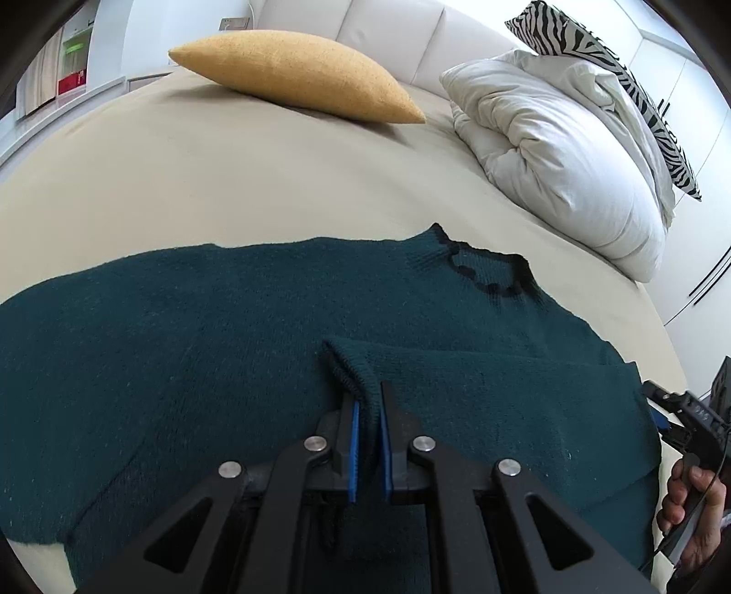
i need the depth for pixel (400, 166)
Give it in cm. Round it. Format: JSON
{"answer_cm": 31}

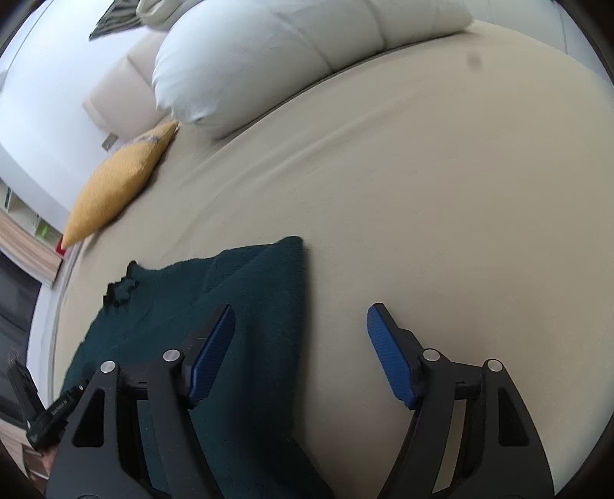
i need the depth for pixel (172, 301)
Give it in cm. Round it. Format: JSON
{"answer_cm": 20}

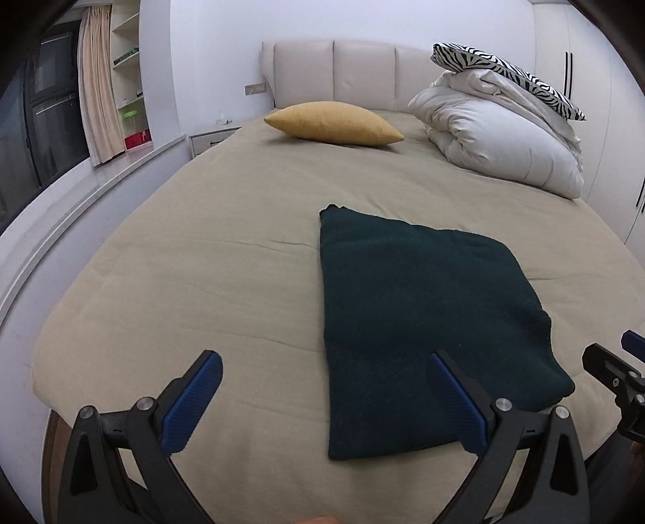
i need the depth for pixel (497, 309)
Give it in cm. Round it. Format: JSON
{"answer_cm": 22}

